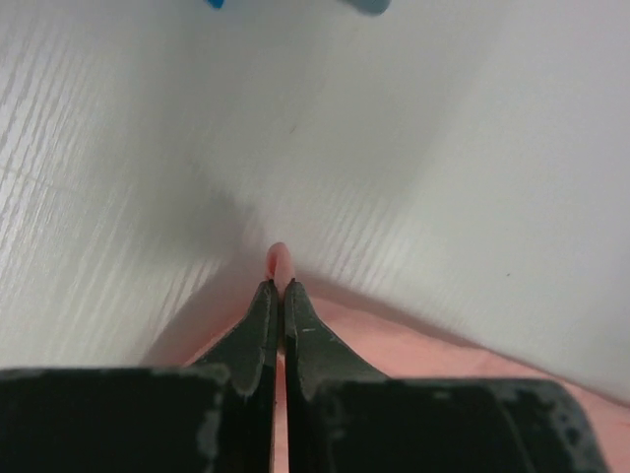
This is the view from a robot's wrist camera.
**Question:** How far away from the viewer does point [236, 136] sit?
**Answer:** around 14.5 centimeters

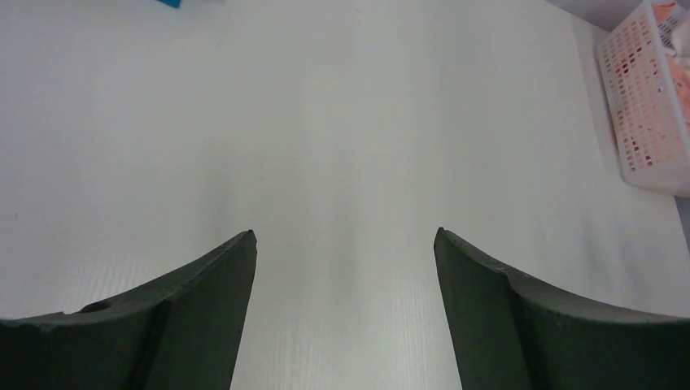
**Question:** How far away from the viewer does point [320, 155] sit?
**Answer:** around 35.6 centimeters

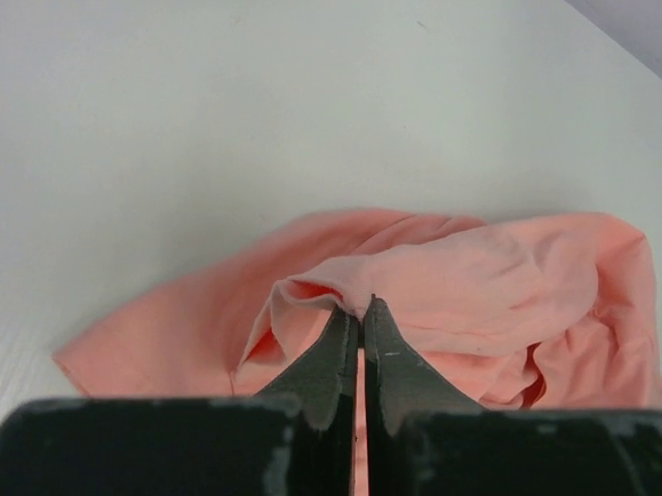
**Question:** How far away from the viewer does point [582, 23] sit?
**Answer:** around 58.1 centimeters

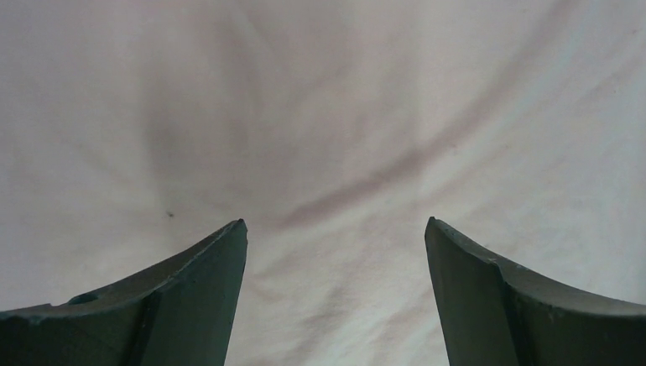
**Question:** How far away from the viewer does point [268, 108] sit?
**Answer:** around 17.6 centimeters

